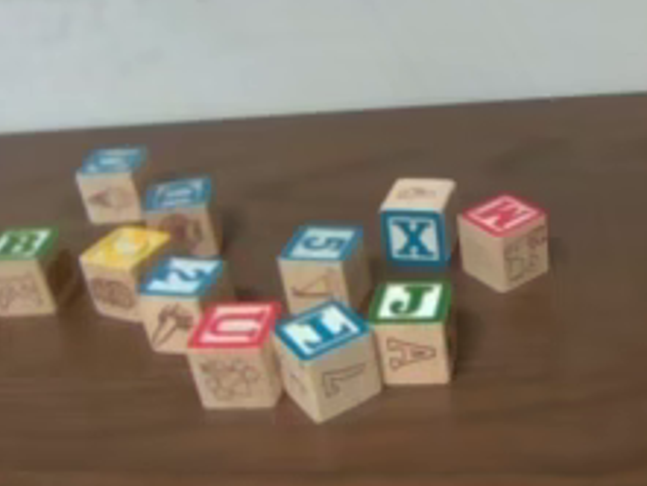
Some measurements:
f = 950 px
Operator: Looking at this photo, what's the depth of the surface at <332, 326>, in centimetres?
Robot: 37.0 centimetres
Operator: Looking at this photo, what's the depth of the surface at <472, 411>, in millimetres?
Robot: 362 millimetres
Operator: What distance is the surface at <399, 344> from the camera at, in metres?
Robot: 0.369 metres
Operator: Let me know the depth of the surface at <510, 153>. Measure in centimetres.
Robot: 54.2 centimetres
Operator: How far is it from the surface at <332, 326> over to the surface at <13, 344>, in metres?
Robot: 0.169 metres
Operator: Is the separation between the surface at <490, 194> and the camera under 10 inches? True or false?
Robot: false
